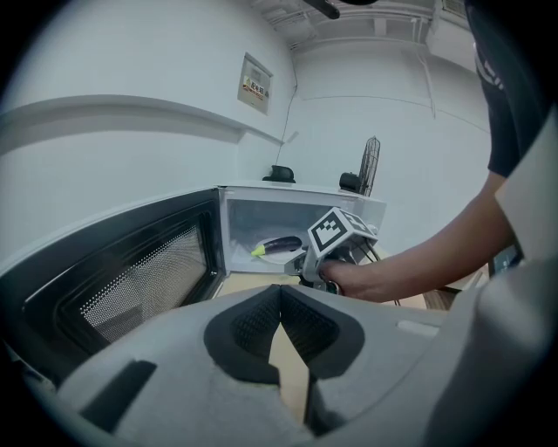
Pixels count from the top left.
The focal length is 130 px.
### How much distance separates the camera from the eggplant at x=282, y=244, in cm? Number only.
40.6

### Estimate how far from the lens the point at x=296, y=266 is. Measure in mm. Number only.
252

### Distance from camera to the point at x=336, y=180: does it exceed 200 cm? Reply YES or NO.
NO

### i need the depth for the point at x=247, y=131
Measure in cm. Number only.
109.9

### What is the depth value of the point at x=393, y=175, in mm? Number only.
1137

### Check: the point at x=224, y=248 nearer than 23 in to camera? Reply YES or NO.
YES

